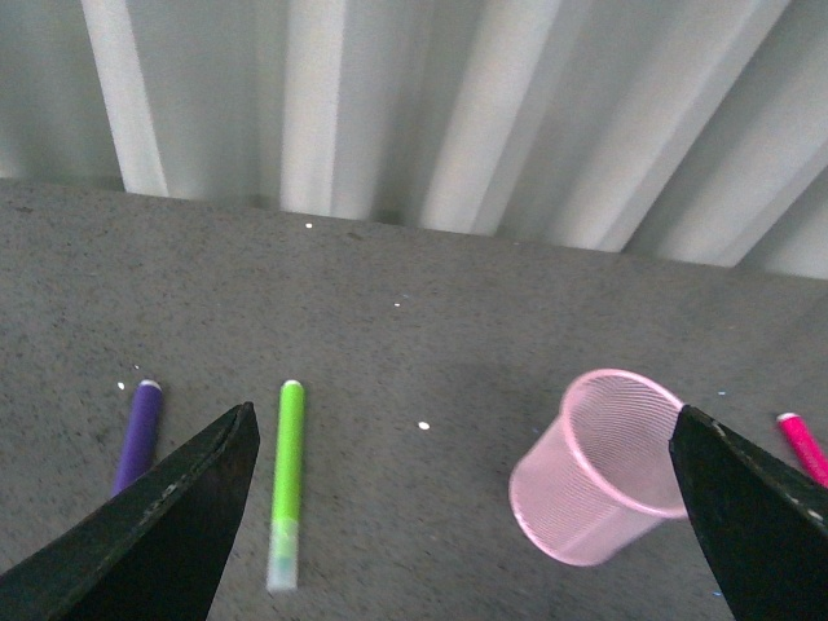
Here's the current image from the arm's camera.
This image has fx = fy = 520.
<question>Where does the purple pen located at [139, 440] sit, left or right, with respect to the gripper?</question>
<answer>It's left for the purple pen located at [139, 440].</answer>
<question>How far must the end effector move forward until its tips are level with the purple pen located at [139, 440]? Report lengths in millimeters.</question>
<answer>Close to 155 mm.</answer>
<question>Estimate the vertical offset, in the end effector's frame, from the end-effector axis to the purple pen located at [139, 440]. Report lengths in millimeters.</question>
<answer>It's 151 mm down.</answer>
